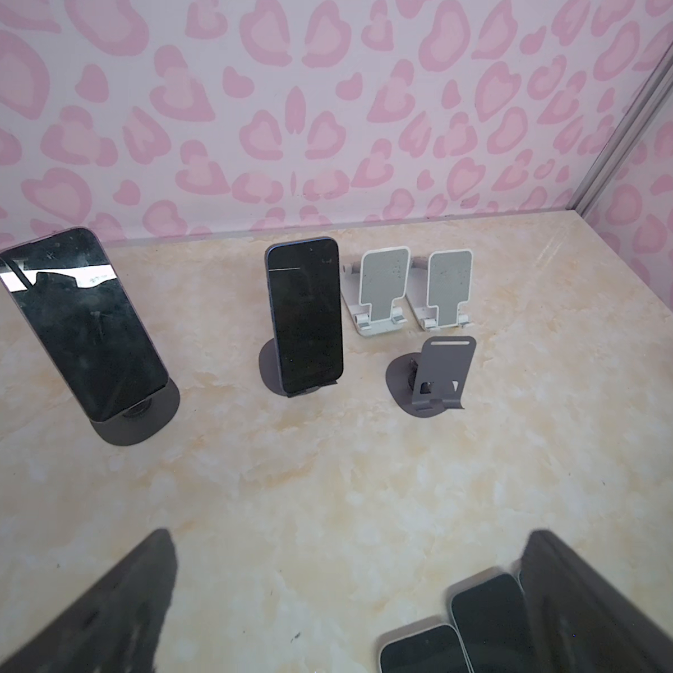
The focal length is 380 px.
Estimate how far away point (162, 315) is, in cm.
46.9
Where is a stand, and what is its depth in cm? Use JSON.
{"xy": [424, 377], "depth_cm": 39.9}
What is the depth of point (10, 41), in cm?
37.3
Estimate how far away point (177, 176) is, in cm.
51.5
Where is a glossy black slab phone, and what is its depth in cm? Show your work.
Pixel: (431, 650)
Edge pixels: (382, 648), (461, 648)
Size in the image = 461 − 382 = 79 px
Real size ≈ 6.7 cm
Depth = focal length × real size / size in the image = 380 × 6.7 / 79 = 32.2 cm
